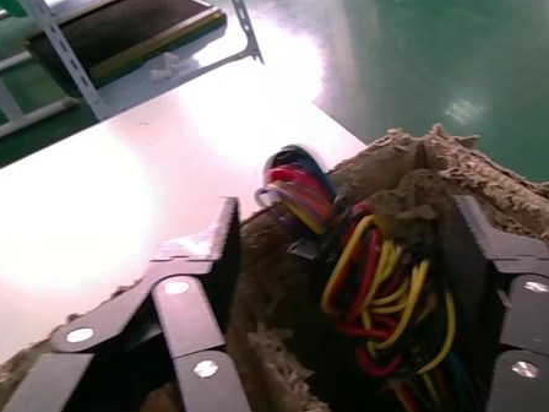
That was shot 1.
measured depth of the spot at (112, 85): 161cm
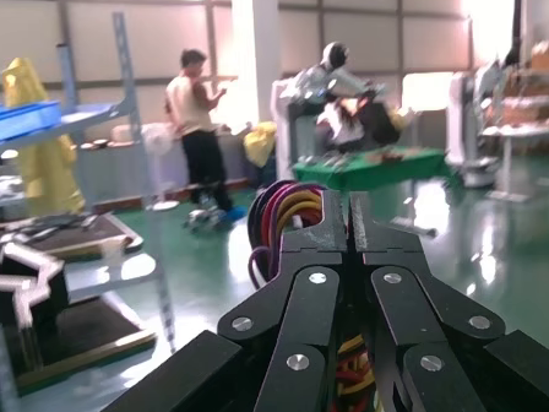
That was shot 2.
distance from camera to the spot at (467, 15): 957cm
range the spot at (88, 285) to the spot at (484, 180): 587cm
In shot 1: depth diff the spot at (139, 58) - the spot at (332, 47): -78cm
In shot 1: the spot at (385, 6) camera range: 256cm
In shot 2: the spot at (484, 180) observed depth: 652cm
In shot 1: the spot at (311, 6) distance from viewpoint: 280cm
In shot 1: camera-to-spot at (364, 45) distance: 233cm
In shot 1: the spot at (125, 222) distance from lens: 67cm
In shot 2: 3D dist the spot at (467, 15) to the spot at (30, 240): 956cm
